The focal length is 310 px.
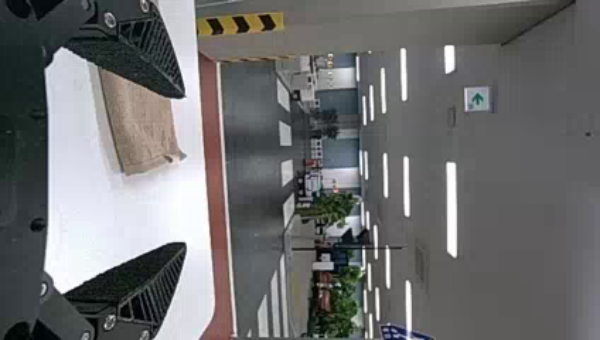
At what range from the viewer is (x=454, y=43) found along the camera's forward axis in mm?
2713

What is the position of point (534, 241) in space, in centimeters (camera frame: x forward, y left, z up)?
(247.7, -186.9, -59.3)

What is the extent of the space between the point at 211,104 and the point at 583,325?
3301 mm

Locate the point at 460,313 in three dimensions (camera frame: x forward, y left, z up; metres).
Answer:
(4.014, -2.056, -1.911)

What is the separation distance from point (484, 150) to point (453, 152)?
831mm

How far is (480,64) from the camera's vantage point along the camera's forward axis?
3.21 m

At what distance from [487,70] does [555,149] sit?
4.048ft

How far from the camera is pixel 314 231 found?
9.64m

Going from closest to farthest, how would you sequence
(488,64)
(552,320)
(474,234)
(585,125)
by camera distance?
(585,125) < (552,320) < (488,64) < (474,234)

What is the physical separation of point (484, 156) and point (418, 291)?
374.9 centimetres

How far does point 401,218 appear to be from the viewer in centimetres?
715.7

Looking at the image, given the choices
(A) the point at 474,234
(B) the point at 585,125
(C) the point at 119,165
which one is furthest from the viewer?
(A) the point at 474,234

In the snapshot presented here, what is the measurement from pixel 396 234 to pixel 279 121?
3.98 meters

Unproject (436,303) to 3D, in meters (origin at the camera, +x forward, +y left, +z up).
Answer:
(4.975, -2.152, -2.203)

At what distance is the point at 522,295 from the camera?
267.1cm

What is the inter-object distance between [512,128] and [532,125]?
261 millimetres

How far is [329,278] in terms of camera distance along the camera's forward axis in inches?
429.11

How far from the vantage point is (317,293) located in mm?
10484

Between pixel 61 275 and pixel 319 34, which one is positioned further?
pixel 319 34

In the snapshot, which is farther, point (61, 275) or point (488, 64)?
point (488, 64)

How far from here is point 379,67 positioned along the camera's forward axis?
8.44 meters

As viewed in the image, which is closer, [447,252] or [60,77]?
[60,77]

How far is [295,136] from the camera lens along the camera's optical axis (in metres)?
9.44
